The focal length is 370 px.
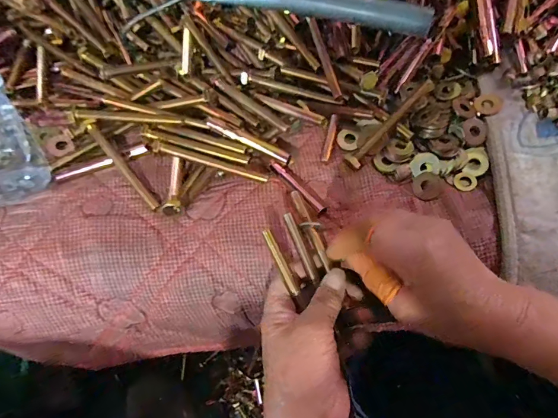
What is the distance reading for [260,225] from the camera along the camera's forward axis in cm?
31.5

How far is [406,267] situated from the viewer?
21.5 centimetres

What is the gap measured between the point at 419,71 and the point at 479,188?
5.08 inches

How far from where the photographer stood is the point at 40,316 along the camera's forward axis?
336mm

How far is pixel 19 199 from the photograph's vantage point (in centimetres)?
34.8

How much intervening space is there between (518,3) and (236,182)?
0.33 m

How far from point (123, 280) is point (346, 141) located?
0.769ft

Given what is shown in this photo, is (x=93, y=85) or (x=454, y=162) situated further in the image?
(x=93, y=85)

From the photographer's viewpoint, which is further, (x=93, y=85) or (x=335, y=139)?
(x=93, y=85)

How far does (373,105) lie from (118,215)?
0.827ft

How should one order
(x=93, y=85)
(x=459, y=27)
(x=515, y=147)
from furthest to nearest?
(x=93, y=85)
(x=459, y=27)
(x=515, y=147)

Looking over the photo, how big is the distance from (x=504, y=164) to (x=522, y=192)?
0.03 m

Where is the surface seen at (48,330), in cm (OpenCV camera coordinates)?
(-20.3, 11.0, 34.5)

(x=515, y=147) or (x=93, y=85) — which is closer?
(x=515, y=147)

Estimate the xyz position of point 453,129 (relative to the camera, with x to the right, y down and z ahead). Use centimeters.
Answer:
(16.1, -7.2, 32.4)

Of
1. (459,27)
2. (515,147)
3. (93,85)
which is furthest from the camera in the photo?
(93,85)

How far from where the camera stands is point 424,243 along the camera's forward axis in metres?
0.21

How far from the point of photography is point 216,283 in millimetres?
320

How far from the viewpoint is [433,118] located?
32.9 cm

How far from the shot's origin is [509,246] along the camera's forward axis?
27.1cm

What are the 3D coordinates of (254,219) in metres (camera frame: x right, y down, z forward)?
(-0.019, 0.011, 0.318)

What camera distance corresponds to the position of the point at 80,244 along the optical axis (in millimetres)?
328

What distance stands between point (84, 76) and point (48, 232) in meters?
0.17
